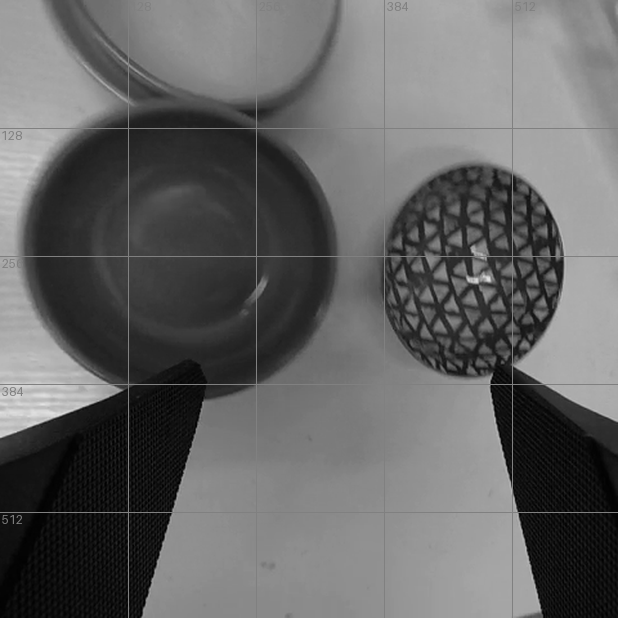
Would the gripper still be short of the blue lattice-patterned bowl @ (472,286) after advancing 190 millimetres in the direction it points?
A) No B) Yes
A) No
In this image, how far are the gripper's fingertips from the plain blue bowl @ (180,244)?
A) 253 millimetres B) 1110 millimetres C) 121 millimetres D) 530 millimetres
C) 121 millimetres
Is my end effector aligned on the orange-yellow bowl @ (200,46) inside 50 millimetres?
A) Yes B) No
B) No
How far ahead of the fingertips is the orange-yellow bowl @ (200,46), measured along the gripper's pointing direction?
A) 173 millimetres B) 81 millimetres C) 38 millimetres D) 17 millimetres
A) 173 millimetres
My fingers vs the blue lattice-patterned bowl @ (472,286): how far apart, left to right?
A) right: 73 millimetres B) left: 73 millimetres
A) right: 73 millimetres
